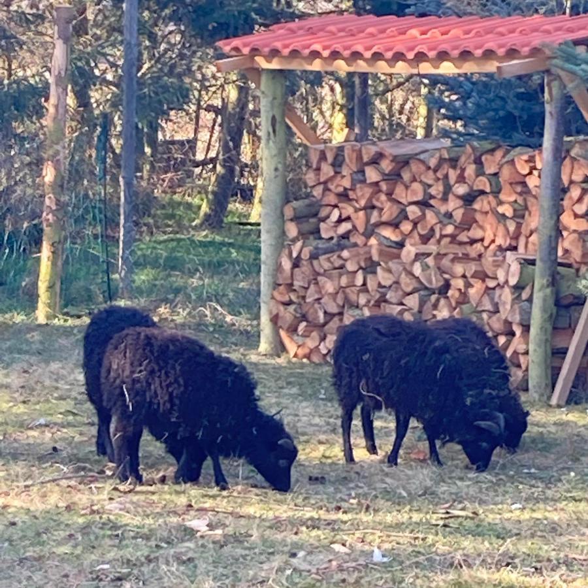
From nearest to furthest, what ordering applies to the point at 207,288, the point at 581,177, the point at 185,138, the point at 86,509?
the point at 86,509
the point at 581,177
the point at 207,288
the point at 185,138

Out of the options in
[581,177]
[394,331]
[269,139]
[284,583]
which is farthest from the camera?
[269,139]

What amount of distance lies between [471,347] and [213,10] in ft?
30.2

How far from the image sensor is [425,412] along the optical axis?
8.79 m

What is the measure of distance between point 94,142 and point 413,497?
9.95m

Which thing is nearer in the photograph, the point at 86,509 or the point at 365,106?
the point at 86,509

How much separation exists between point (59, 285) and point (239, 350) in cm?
253

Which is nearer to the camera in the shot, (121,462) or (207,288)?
(121,462)

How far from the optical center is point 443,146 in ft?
41.9

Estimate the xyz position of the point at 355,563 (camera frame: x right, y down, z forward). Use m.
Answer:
(0.31, 1.38, 6.36)

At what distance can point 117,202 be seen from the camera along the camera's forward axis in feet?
58.4

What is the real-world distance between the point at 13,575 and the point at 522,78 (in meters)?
8.62

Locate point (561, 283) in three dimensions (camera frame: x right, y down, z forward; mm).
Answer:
(2375, -90, 11008)

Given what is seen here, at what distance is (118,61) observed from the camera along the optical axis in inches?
703

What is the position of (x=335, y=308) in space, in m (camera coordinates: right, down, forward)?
(0.43, 0.15, 12.86)

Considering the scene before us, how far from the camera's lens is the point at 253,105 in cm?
2078

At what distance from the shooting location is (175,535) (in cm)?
685

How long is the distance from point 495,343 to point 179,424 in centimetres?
352

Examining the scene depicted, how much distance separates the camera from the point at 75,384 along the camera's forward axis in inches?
447

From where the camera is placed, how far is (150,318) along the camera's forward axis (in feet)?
30.1

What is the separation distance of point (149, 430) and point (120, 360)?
1.68ft

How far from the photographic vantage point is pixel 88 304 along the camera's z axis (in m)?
14.9

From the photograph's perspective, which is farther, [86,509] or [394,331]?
[394,331]
